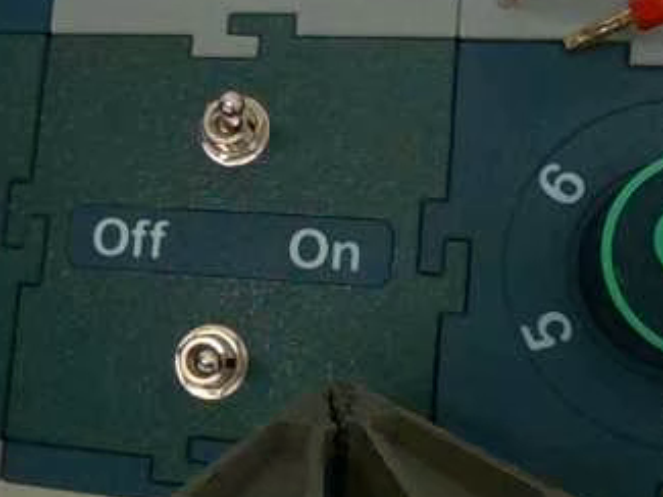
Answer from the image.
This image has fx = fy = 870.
- If the image were rotated a full 360 degrees, which side would the bottom switch be on, left or right?
- Left
- Is the bottom switch closer to the image's left edge than to its right edge?
- Yes
